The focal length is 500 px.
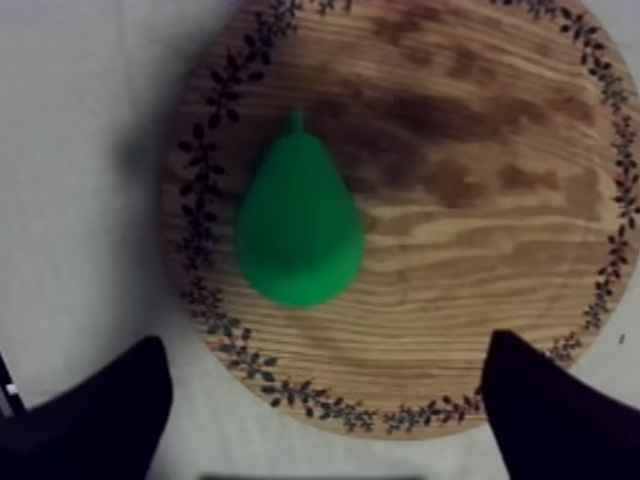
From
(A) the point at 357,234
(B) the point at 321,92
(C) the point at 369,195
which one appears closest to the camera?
(A) the point at 357,234

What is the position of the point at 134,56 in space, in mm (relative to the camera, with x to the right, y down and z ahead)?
(-95, -93, 229)

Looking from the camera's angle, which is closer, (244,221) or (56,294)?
(244,221)

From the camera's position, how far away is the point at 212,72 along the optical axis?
0.232 metres

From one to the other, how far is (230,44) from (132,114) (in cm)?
6.2

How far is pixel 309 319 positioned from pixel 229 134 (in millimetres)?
112

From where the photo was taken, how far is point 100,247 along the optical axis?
0.256 m

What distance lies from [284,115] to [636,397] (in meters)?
0.365

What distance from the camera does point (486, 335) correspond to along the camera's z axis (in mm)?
299

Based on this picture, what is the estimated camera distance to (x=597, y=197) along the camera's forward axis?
280mm

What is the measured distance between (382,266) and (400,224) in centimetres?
2.6

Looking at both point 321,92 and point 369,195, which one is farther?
point 369,195

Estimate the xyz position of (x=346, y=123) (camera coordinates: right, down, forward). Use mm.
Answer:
(14, -61, 254)

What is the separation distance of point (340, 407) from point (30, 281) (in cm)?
20.3

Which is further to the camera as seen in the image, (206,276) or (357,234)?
(206,276)

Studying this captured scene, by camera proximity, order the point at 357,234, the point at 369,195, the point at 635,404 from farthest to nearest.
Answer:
1. the point at 635,404
2. the point at 369,195
3. the point at 357,234

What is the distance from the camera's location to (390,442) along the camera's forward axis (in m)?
0.321

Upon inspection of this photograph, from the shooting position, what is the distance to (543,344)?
0.303 metres

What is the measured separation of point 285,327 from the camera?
0.911ft

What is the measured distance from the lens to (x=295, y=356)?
0.927 feet

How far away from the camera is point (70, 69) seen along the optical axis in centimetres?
22.6

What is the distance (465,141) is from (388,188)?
5.1 cm

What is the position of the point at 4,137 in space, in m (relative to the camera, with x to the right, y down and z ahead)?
(-0.175, -0.056, 0.231)
